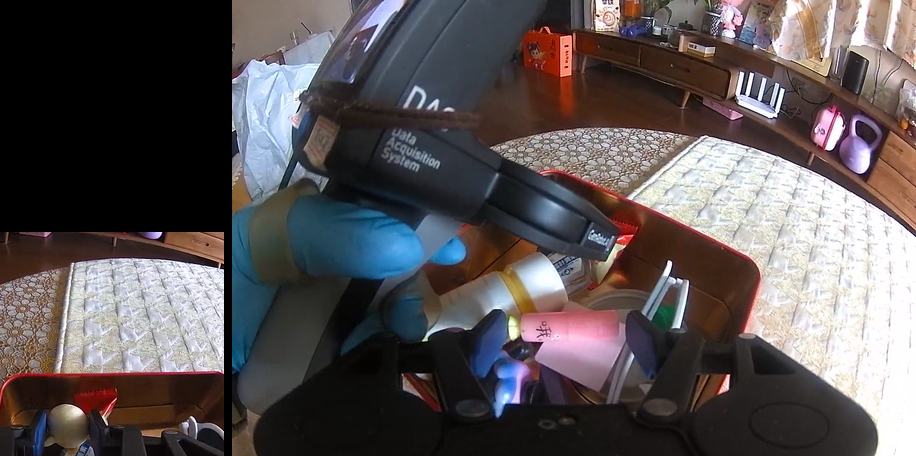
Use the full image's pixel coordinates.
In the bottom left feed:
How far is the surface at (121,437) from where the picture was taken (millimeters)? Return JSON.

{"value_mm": 89}

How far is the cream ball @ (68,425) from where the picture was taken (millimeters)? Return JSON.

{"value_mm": 119}

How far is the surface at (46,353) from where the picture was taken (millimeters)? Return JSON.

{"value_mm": 253}

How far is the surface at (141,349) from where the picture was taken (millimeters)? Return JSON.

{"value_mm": 276}

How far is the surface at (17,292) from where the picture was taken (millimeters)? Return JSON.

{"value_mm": 323}

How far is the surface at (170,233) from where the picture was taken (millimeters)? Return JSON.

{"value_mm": 1402}

